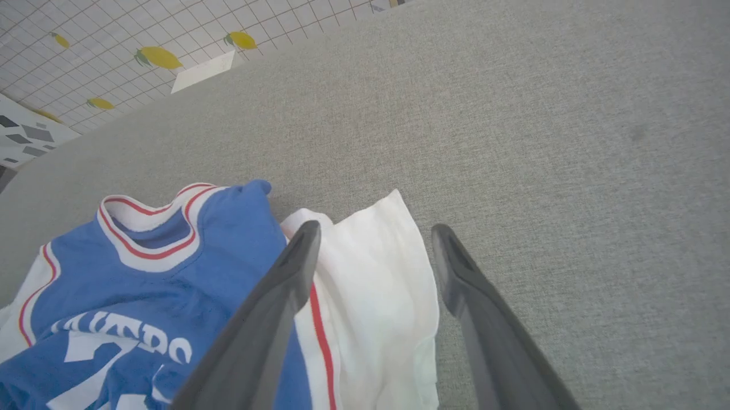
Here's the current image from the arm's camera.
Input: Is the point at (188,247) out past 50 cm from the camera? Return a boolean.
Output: false
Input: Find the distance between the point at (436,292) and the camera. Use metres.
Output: 0.152 m
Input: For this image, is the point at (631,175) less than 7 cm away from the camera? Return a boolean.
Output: false
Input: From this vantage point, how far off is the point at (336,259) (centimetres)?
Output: 17.0 cm
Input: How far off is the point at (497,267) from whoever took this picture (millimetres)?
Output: 153 mm
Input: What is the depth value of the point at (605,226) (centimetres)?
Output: 14.6 cm
